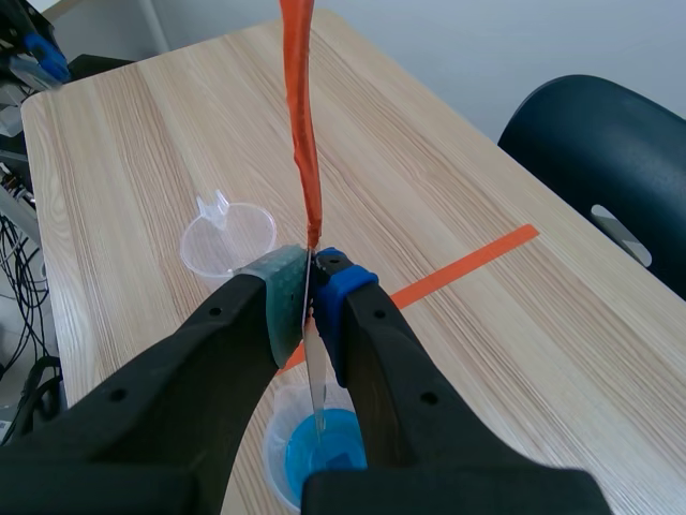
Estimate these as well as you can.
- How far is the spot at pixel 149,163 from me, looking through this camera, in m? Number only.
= 0.605
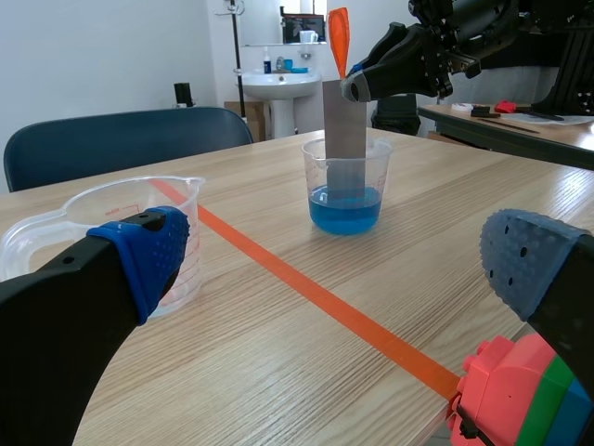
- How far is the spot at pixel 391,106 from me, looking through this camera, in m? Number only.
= 2.483
